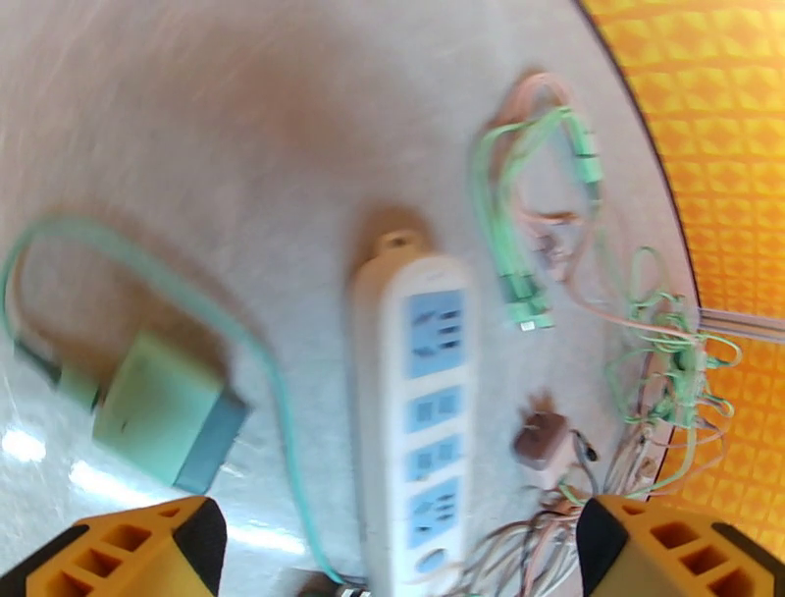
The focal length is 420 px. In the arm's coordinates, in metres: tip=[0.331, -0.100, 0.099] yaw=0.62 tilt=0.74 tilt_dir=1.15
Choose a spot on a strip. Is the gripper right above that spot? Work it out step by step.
Strip: pixel (422, 413)
Where the gripper would land: (267, 412)
Gap right in the picture ≈ 0.056 m
Gap up in the picture ≈ -0.003 m
Picture right, in the arm's axes = (cos(yaw), sin(yaw)) = (cos(0.62), sin(0.62)) = (0.814, 0.581)
Picture up, in the arm's axes = (-sin(yaw), cos(yaw)) = (-0.581, 0.814)
Move = gap right × picture right + gap up × picture up = 0.056 × (0.814, 0.581) + (-0.003) × (-0.581, 0.814) = (0.047, 0.030) m
New position = tip + move = (0.331, -0.100) + (0.047, 0.030) = (0.378, -0.070) m
Distance to move = √(0.047² + 0.030²) = 0.056 m
Lined up (within 0.02 m)? 0.056 ≥ 0.02, so no
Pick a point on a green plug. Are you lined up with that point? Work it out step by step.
Green plug: pixel (167, 418)
Where the gripper would land: (267, 412)
Gap right in the picture ≈ -0.043 m
Gap up in the picture ≈ 0.012 m
Picture right, in the arm's axes = (cos(yaw), sin(yaw)) = (cos(0.62), sin(0.62)) = (0.814, 0.581)
Picture up, in the arm's axes = (-sin(yaw), cos(yaw)) = (-0.581, 0.814)
Move = gap right × picture right + gap up × picture up = -0.043 × (0.814, 0.581) + 0.012 × (-0.581, 0.814) = (-0.042, -0.015) m
New position = tip + move = (0.331, -0.100) + (-0.042, -0.015) = (0.289, -0.115) m
Distance to move = √((-0.042)² + (-0.015)²) = 0.045 m
Lined up (within 0.02 m)? 0.045 ≥ 0.02, so no
